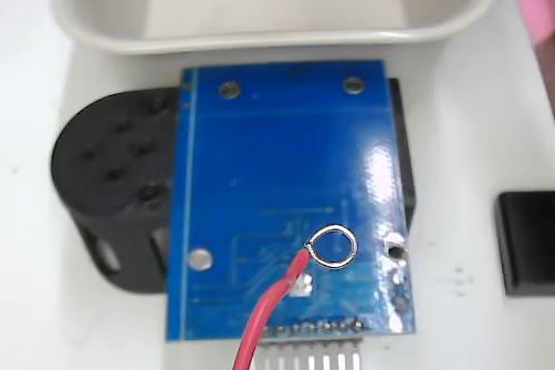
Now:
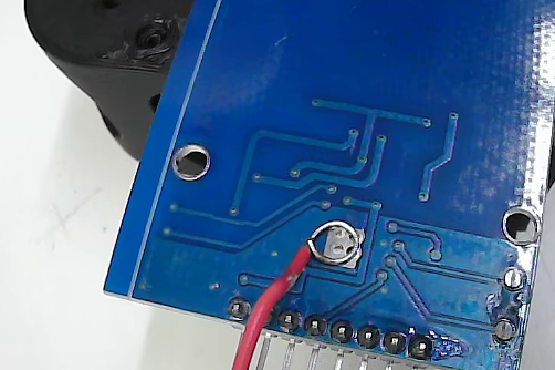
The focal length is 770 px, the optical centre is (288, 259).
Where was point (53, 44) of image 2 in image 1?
[84, 207]
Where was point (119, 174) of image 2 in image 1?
[115, 302]
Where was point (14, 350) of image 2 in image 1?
out of view
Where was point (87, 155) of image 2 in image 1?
[87, 294]
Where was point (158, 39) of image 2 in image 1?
[154, 194]
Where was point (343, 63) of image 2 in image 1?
[273, 186]
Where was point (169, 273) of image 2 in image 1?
[205, 322]
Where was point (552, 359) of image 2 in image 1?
[438, 352]
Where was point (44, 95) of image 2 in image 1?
[41, 258]
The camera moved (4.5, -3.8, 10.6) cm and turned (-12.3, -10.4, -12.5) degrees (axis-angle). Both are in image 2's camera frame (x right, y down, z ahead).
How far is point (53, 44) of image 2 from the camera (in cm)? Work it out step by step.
Same point in image 1: (84, 207)
Lens distortion: too large to triangulate
Depth ≈ 17.6 cm
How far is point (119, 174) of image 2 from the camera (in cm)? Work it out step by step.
Same point in image 1: (115, 302)
Lens distortion: small
Corrected for the turn = (115, 302) rotated by (12.3, 10.4, 12.5) degrees = (268, 114)
Shift in x = 268 − 119 = 149 px
Pixels from centre = 268 − 288 = -20 px
Depth = (focal length × move right − pixels from centre × move ahead) ÷ shift = (770 × 4.5 − (-20) × 10.6) ÷ 149 = (3465 − (-212)) ÷ 149 = 3677 ÷ 149 = 24.7 cm
